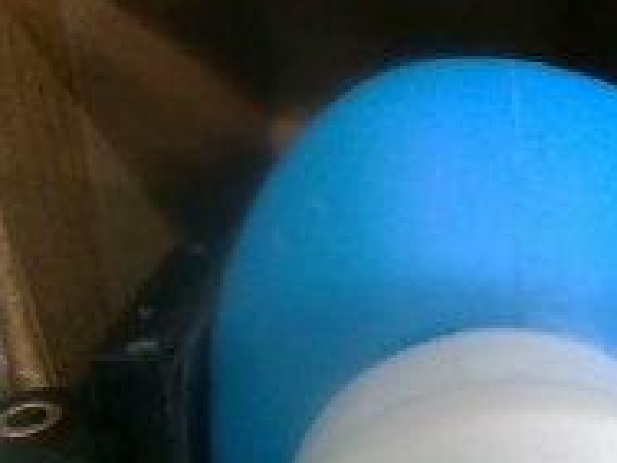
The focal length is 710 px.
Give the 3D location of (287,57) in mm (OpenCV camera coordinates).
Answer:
(-6, -53, 218)

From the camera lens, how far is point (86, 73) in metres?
0.08

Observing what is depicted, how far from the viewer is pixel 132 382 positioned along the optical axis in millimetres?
70

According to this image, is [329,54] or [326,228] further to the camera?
[329,54]

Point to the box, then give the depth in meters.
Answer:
(83, 169), 0.079 meters

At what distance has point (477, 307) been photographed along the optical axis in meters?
0.06

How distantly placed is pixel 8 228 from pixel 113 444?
0.88 inches

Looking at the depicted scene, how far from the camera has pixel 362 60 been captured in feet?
0.71

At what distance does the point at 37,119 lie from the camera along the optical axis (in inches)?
2.72

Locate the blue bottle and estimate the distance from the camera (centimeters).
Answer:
[480,284], 6.4 centimeters

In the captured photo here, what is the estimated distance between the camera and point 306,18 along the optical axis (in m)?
0.21

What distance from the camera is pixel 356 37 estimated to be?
214 millimetres

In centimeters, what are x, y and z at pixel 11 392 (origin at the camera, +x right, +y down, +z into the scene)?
(-2.8, 1.5, 7.1)

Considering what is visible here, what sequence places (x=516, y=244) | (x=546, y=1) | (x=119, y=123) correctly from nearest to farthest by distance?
1. (x=516, y=244)
2. (x=119, y=123)
3. (x=546, y=1)

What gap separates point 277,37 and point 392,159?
0.530 feet

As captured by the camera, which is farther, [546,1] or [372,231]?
[546,1]

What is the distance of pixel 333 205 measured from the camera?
2.62 inches
